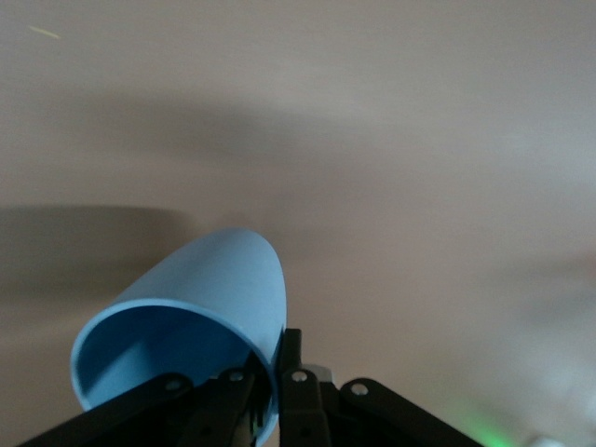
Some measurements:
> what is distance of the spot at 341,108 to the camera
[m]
I'd estimate 0.284 m.
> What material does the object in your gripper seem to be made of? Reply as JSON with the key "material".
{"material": "plastic"}
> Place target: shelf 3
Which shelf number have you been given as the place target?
The place target is shelf 3.
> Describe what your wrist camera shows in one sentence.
A light blue cup is held by its rim between black gripper fingers above a plain, pale surface with soft shadows and a faint green glow near the lower right.
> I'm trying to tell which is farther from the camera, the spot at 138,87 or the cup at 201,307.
The spot at 138,87 is further away.
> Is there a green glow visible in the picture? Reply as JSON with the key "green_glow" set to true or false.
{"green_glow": true}
